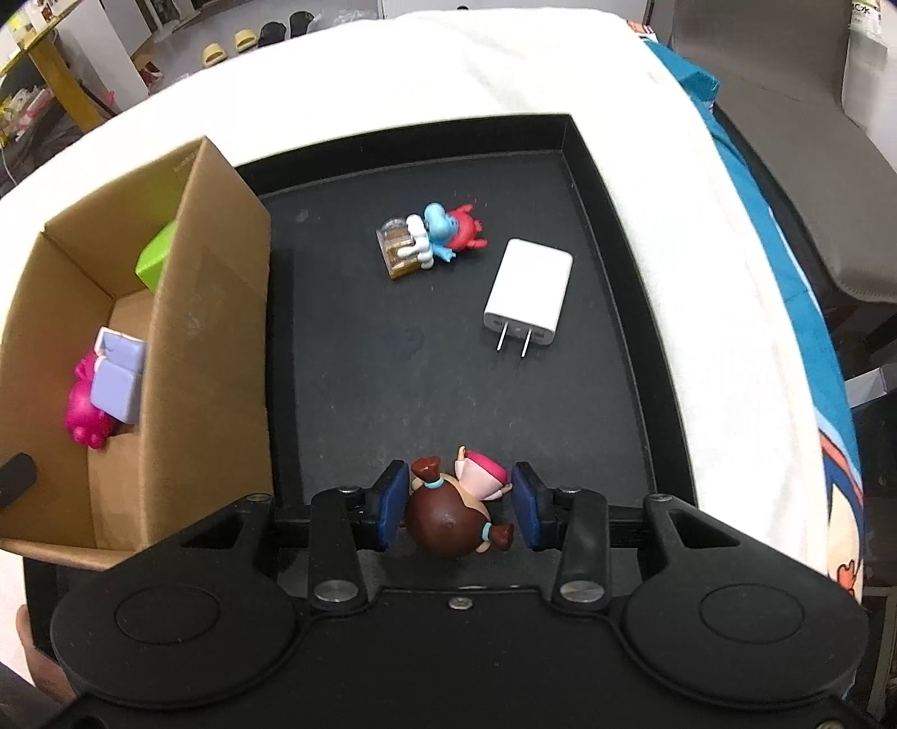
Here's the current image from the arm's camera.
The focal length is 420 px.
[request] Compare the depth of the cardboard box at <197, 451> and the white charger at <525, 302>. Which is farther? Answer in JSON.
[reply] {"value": "white charger"}
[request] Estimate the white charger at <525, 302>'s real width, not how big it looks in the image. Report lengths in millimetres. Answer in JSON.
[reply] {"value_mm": 36}
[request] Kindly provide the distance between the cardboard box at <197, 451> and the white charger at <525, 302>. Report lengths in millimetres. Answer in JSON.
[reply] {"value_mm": 161}
